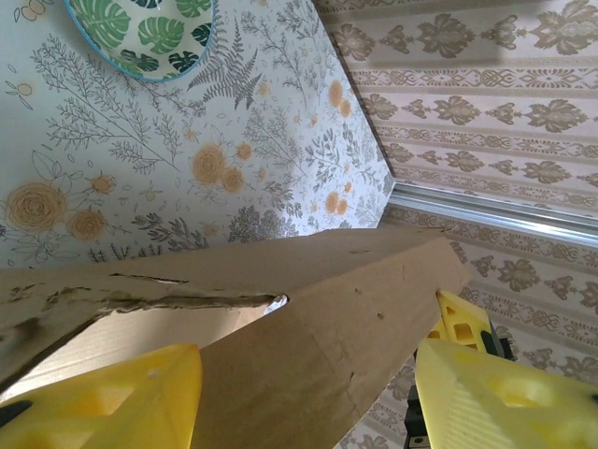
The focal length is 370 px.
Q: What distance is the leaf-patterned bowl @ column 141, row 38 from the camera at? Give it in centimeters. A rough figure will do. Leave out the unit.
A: 31
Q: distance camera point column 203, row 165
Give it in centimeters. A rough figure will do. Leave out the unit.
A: 41
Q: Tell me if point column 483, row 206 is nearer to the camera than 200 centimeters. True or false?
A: true
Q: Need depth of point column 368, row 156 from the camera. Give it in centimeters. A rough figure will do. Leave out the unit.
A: 72
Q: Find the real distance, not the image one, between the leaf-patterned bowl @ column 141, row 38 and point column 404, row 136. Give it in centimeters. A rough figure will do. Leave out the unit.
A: 52
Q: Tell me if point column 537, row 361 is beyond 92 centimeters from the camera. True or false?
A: false
